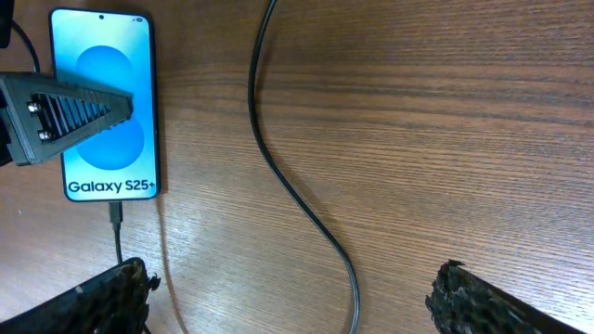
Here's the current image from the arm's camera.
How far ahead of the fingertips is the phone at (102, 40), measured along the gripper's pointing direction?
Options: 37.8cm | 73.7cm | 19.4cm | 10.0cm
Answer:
19.4cm
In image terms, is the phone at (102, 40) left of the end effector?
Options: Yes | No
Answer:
Yes
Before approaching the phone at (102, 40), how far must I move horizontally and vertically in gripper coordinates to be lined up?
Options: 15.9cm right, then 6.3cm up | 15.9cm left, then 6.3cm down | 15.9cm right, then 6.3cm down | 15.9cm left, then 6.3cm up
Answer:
15.9cm left, then 6.3cm up
